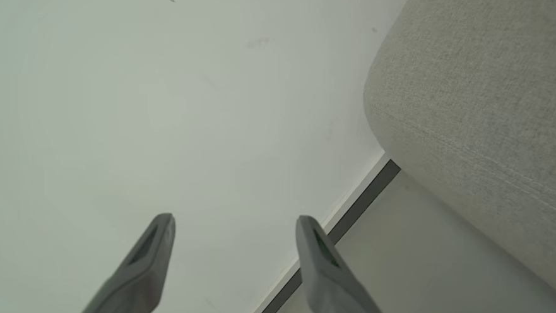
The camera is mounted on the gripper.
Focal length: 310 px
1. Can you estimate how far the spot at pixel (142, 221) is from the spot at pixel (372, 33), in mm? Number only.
617
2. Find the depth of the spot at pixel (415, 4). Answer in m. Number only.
0.365
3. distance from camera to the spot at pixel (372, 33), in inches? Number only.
25.1
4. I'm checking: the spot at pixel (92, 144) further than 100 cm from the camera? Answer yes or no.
no
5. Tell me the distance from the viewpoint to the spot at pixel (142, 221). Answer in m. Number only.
0.678
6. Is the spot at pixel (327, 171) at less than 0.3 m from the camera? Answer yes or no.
no
